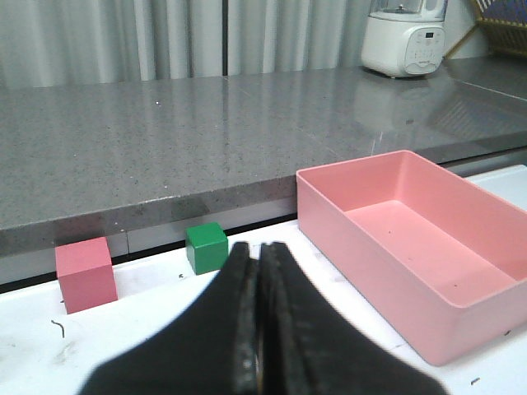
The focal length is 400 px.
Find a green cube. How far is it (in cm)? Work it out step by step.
Position in the image: (206, 246)
Edges: (201, 225), (213, 270)
Span in the image = sqrt((213 - 201)^2 + (270 - 225)^2) = 47 px
Real span ≈ 6.5 cm
Distance = focal length * real span / span in the image = 400 * 6.5 / 47 = 55.3 cm
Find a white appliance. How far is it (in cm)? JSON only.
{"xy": [407, 38], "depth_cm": 115.0}
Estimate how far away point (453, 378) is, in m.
0.434
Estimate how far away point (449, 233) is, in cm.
67.2
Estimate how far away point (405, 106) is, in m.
0.989
